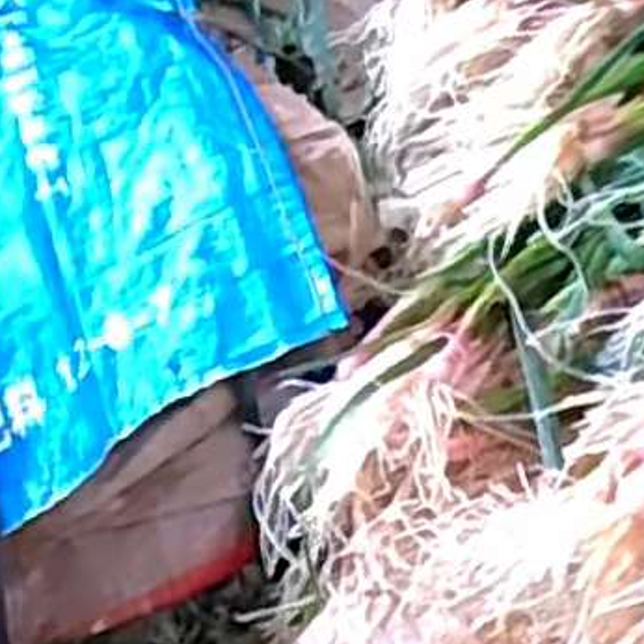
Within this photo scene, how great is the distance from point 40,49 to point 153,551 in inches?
13.04

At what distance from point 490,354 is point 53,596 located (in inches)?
10.84

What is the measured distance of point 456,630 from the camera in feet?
1.84

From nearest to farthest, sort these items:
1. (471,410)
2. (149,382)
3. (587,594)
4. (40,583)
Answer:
(587,594), (471,410), (149,382), (40,583)

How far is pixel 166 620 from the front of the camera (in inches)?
29.77

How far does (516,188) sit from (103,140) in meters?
0.25

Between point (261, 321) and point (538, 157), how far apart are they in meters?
0.17

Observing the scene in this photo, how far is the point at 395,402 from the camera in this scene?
0.58 metres

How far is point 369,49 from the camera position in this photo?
90.1cm

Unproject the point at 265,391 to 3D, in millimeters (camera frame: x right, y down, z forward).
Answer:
(-31, 37, 703)

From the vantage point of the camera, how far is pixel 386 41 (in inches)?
34.80

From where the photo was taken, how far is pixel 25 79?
798 mm

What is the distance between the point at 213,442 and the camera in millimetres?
704

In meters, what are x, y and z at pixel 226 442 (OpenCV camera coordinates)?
(-0.052, 0.064, 0.705)

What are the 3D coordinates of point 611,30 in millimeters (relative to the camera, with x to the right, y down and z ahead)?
(181, -182, 789)

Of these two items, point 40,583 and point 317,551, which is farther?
point 40,583

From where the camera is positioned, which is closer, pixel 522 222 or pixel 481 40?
pixel 522 222

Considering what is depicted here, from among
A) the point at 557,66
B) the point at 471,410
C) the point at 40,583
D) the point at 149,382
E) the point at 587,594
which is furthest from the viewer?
the point at 557,66

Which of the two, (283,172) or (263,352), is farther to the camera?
(283,172)

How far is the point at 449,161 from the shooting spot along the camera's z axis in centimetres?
78.0

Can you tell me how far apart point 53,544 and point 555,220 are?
319 millimetres

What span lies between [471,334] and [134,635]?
28.2cm

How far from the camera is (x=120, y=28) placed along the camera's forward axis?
79.6 centimetres
